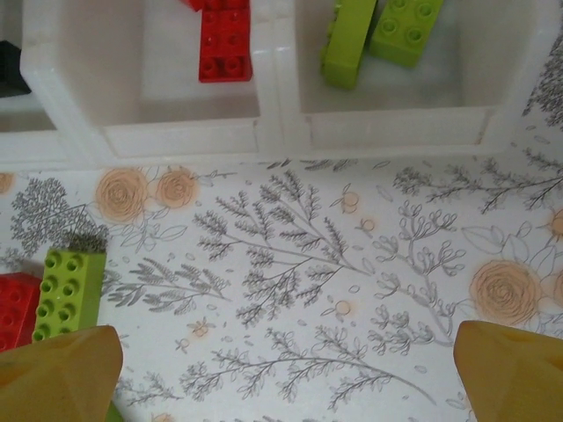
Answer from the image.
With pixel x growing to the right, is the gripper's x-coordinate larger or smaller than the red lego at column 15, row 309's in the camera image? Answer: larger
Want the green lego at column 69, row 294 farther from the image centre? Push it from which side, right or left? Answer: right
